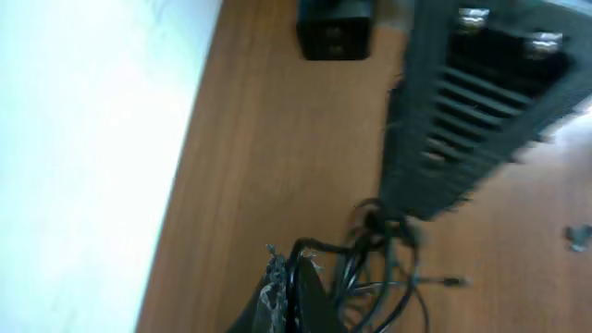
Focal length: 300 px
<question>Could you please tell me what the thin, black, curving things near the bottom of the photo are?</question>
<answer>Black cables</answer>
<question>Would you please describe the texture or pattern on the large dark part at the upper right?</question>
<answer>It has a row of parallel ridges or slots across it.</answer>
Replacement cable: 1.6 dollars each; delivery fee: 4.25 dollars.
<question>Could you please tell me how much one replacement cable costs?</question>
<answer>1.6 dollars</answer>
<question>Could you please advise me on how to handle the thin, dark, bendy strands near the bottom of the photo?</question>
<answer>Move them gently and avoid pulling or snagging them.</answer>
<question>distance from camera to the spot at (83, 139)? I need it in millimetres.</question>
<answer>410 millimeters</answer>
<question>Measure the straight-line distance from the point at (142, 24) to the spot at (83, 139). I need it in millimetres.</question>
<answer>213 millimeters</answer>
